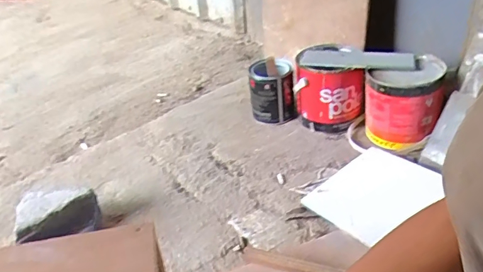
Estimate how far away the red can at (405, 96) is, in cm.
94.2
